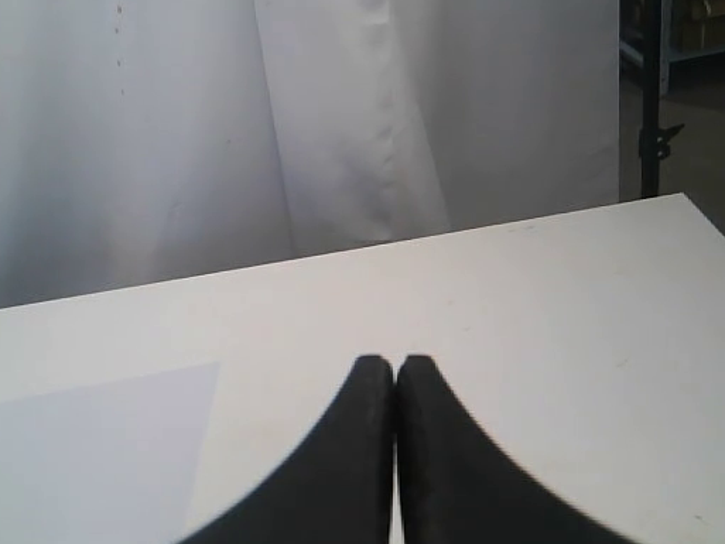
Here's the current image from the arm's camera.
Q: is the paper at (x=62, y=466) nearer to camera compared to pixel (x=458, y=167)
A: yes
Q: How far off is pixel (x=248, y=185) from whoever took this picture? Answer in cm. A rough figure will do. Write numbers in words.
A: eighty-one centimetres
Q: From pixel (x=458, y=167), how far is pixel (x=248, y=185)? Answer in cm. A rough figure will do. Write numbers in words.
A: twenty-six centimetres
Q: In terms of distance to the camera, which is greater: pixel (x=710, y=454) or pixel (x=341, y=164)?
A: pixel (x=341, y=164)
Q: How far is pixel (x=314, y=457) from me, looking through this camera? Answer in cm. A rough figure will do. Write numbers in words.
A: eight centimetres
Q: Pixel (x=202, y=465) vs pixel (x=492, y=215), which is nearer the lens?
A: pixel (x=202, y=465)
Q: Find the distance between pixel (x=202, y=465) and the paper at (x=62, y=466). Answer in cm. A rough figure will do. Write numbers in words.
A: ten centimetres
